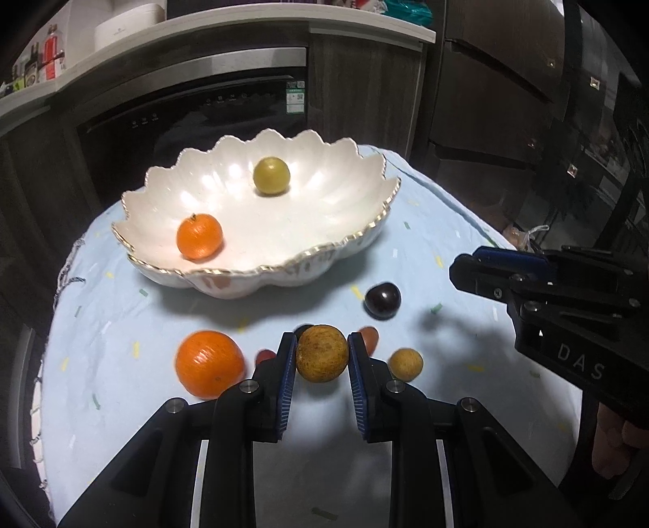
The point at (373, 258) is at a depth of 23.3 cm.
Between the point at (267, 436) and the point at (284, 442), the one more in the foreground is the point at (267, 436).
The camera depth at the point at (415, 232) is 26.3 cm.
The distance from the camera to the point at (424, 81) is 49.3 cm.
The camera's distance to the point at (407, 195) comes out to 31.8 cm.
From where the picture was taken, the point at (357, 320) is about 18.6 cm away.
